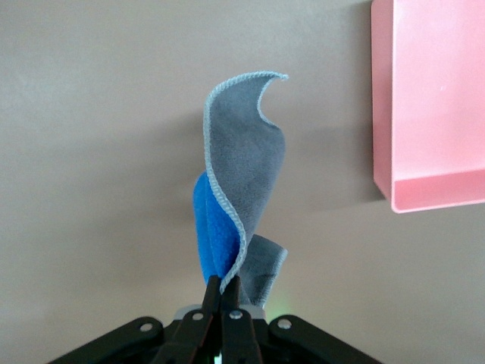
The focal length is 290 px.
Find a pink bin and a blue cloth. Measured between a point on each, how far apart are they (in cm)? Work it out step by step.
Pink bin: at (428, 43), depth ≈ 45.4 cm
Blue cloth: at (243, 143), depth ≈ 18.0 cm
Difference in the image plane ≈ 34.8 cm
Depth difference = 45.4 - 18.0 = 27.4 cm
Straight-line distance = sqrt(difference in the image plane^2 + depth difference^2) = sqrt(34.8^2 + 27.4^2) = 44.3 cm
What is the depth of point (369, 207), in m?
0.56
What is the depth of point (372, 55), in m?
0.46
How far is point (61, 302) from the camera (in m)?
0.68
